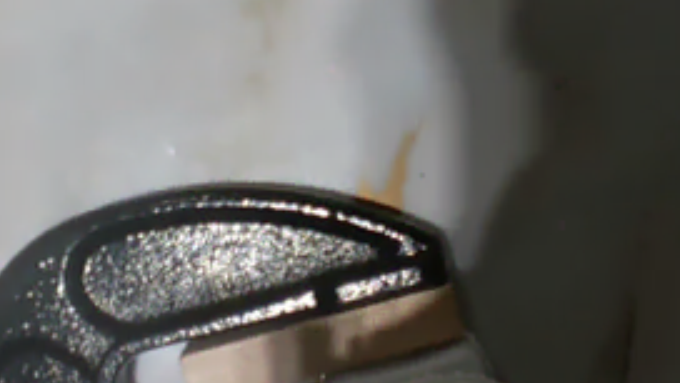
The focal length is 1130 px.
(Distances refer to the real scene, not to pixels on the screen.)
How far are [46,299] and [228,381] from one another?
5.6 centimetres

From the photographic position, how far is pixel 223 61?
323 mm

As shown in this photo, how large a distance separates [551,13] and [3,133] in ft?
0.523

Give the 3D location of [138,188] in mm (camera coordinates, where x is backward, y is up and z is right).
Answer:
(-321, 1, -58)

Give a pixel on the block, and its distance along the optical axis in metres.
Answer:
(316,339), 0.300 metres

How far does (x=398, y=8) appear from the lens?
1.062 ft

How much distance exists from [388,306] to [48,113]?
0.367 ft

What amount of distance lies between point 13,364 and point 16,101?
75 mm

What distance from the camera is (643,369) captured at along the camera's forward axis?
32.5 cm

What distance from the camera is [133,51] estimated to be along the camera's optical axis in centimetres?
32.2

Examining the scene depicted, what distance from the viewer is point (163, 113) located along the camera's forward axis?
1.056 ft

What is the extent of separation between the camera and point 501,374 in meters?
0.324

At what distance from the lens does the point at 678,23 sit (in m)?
0.325

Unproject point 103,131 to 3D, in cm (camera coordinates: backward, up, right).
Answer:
(-32.2, 1.7, -6.8)

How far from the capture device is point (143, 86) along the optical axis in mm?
322
